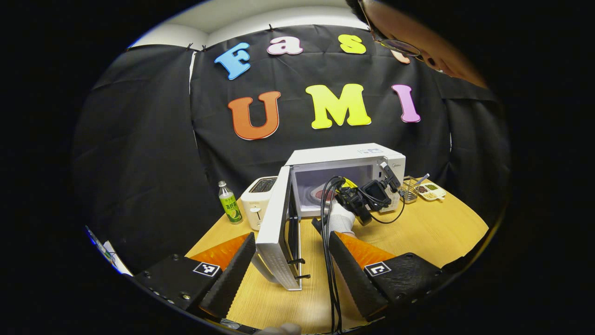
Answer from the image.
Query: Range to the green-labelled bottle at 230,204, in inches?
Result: 20.1 inches from the camera.
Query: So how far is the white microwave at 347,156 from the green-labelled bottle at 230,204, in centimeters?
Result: Estimated: 46.8 centimeters.
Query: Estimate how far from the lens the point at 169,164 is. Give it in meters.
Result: Estimated at 0.592 meters.
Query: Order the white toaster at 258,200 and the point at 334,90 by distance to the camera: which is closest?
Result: It looks like the white toaster at 258,200 is nearer.
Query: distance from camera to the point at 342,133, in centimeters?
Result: Depth: 75.6 centimeters.
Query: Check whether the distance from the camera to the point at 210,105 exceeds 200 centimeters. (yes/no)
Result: No.
